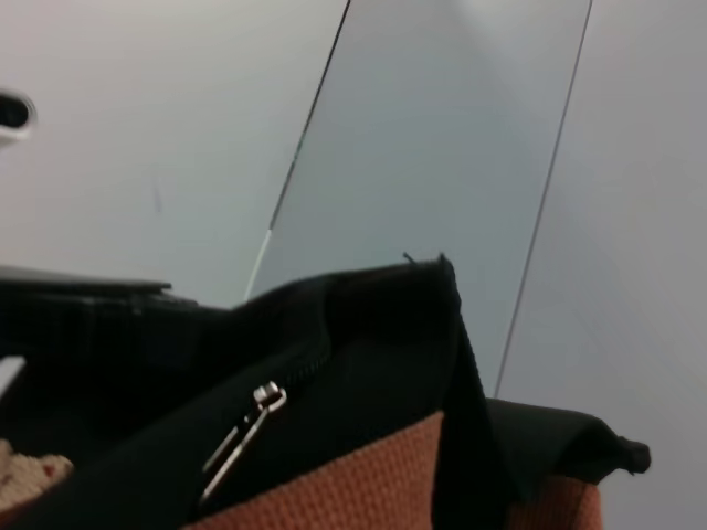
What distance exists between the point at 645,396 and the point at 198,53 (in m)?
0.635

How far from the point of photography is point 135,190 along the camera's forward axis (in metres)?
0.776

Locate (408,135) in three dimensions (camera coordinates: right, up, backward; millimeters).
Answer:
(60, 167, -849)

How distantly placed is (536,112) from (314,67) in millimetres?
367

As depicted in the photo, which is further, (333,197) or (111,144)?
(333,197)

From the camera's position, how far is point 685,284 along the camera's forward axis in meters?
0.578

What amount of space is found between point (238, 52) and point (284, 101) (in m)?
0.092

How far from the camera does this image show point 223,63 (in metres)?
0.861

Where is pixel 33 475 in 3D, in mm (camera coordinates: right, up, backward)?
(-93, -59, -191)

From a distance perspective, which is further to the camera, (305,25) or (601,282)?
(305,25)

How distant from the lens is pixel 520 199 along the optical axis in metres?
0.710

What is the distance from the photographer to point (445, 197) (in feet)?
2.532

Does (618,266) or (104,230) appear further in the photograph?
(104,230)

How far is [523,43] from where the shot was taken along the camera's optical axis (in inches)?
31.32

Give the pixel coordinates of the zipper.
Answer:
(264,399)

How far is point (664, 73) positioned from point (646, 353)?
28.9 cm

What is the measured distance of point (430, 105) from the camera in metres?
0.847

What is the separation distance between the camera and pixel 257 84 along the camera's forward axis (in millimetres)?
900
